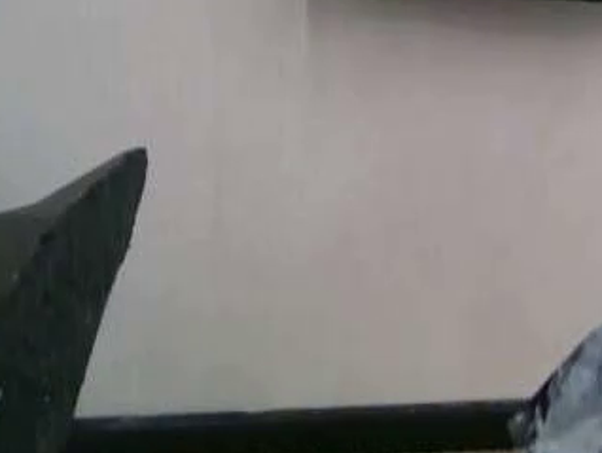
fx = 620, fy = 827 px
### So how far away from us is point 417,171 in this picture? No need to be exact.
22 in

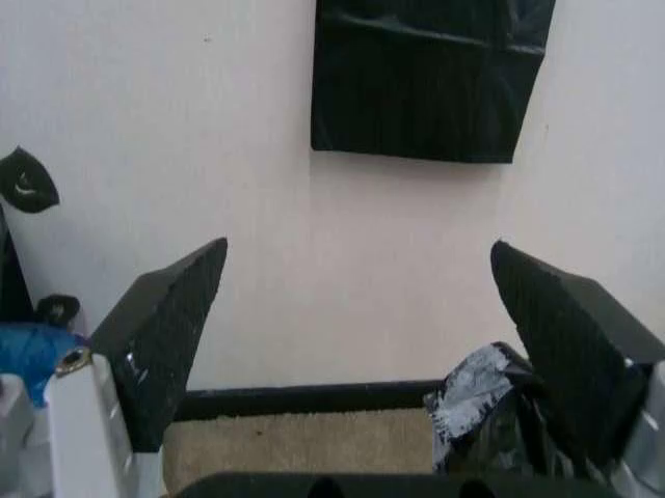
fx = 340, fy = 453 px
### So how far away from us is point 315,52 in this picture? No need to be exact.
16 in

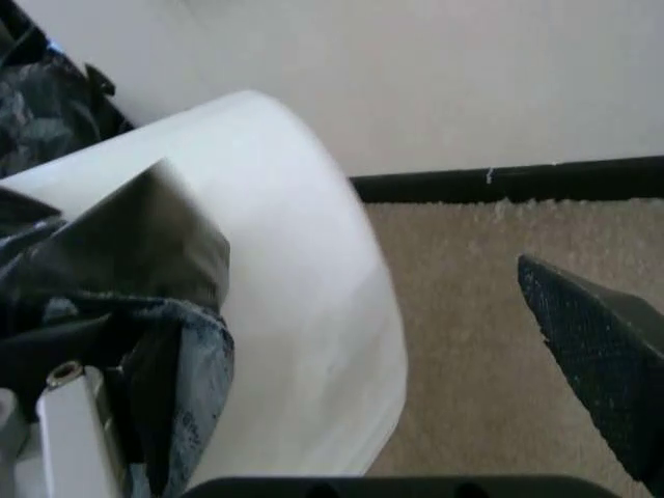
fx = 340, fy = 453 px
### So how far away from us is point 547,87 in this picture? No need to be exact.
14 in

